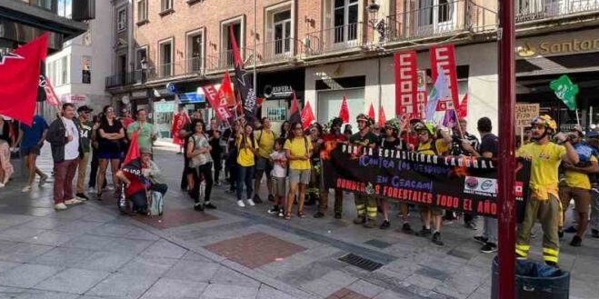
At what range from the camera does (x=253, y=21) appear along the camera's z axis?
22685 millimetres

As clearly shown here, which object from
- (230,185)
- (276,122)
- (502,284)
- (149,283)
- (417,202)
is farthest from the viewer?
(276,122)

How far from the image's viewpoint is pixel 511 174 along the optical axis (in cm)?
242

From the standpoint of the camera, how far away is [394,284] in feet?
16.5

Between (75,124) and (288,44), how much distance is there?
47.0 ft

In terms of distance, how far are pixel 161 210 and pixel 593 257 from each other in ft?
21.4

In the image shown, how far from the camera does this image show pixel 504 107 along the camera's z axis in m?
2.36

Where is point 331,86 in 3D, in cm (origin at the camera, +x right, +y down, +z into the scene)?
(135, -275, 1955)

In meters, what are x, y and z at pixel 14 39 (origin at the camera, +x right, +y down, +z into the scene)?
(-7.08, -2.73, 10.62)

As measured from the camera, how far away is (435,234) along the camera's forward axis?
680 cm

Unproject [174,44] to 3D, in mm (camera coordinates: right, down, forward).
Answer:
(-8157, -6836, 28290)

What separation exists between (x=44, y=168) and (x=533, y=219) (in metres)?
13.3

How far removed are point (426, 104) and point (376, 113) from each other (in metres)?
8.02

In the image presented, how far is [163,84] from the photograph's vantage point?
29.4m

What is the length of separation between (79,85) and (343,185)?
32.3 meters

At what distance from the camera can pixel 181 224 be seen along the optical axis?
23.6 feet

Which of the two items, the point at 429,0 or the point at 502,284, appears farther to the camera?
the point at 429,0

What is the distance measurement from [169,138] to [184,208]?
2239 centimetres

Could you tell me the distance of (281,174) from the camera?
8.26 m

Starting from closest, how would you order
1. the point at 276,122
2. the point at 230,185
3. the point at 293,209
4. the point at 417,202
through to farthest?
the point at 417,202 → the point at 293,209 → the point at 230,185 → the point at 276,122

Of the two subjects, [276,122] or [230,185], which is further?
[276,122]

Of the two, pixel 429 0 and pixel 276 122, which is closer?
pixel 429 0

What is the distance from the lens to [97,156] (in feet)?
30.2
